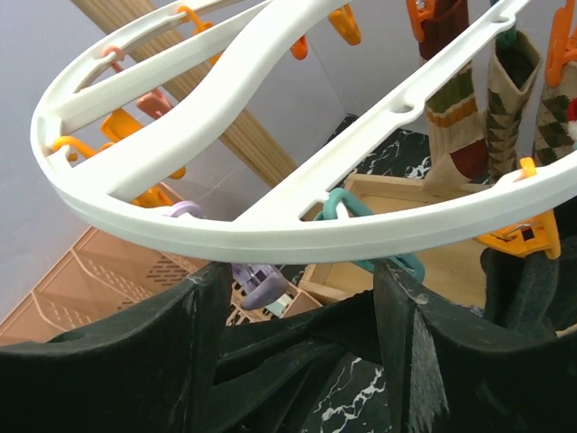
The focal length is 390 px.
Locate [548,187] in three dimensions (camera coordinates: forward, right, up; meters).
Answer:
(0.109, 0.077, 0.009)

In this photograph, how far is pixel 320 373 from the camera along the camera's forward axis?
7.78 inches

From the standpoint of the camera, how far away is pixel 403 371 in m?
0.10

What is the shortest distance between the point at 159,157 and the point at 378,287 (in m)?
0.10

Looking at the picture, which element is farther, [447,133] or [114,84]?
[447,133]

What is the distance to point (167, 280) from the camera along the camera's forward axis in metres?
0.74

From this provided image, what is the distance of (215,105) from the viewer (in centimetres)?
17.7

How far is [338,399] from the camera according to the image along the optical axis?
56.9cm

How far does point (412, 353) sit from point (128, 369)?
0.193 feet

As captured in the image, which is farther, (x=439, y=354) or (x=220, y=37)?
(x=220, y=37)

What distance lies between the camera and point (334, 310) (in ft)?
0.64

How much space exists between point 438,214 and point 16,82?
1.910 ft

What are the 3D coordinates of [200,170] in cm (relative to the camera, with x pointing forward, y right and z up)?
(73.5, -16.0, 8.3)

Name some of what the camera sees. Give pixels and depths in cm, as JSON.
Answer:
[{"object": "yellow-orange clip", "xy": [524, 236], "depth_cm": 15.6}]

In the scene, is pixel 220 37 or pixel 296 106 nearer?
pixel 220 37

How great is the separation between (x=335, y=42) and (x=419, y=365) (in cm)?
75.9

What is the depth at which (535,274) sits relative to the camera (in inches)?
6.30

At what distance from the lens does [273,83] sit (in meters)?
0.76
